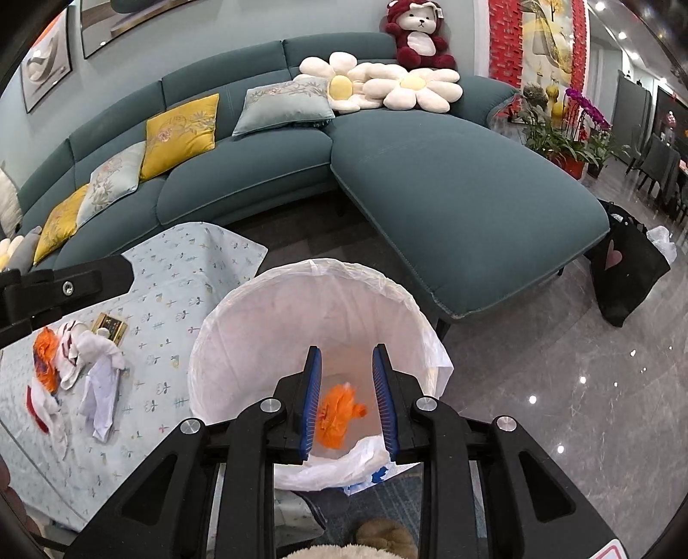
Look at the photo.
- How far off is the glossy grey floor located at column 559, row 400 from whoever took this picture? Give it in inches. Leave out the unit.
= 21.6
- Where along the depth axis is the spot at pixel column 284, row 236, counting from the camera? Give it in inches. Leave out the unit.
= 43.4
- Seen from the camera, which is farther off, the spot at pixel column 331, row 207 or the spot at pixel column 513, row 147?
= spot at pixel column 331, row 207
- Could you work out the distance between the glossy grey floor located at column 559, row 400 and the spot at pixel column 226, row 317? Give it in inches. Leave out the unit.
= 34.1
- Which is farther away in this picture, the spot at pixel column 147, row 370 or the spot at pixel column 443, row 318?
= spot at pixel column 443, row 318
